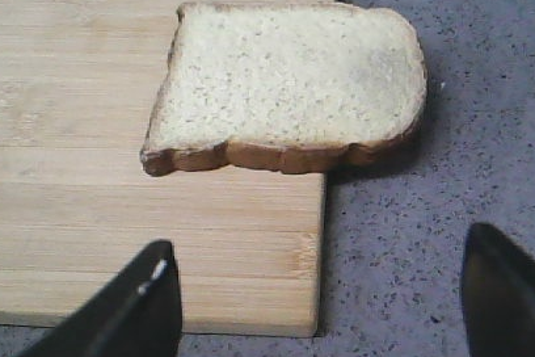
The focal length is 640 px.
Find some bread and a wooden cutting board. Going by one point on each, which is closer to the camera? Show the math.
Bread: at (289, 87), depth: about 33.0 cm
Wooden cutting board: at (33, 61), depth: about 37.3 cm
Comparison: 33.0 < 37.3
Closer to the camera: bread
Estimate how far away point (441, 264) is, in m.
0.298
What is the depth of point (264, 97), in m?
0.326
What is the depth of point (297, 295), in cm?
27.5
